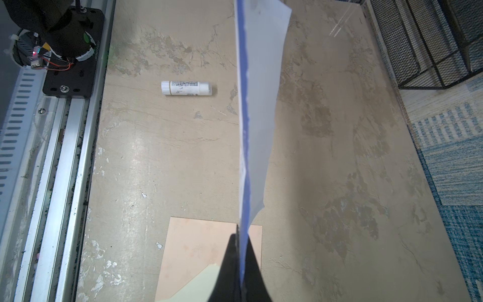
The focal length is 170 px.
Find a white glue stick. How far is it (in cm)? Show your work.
Location: (188, 88)
Edges: (161, 88), (212, 88)
Size in the image = 212 - 161 = 51 px
Actual size: about 9.8 cm
Distance from the camera = focal length * actual size / size in the image = 170 * 9.8 / 51 = 32.7 cm
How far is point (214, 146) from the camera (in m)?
0.33
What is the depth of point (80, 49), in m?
0.31
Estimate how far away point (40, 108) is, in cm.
29.6
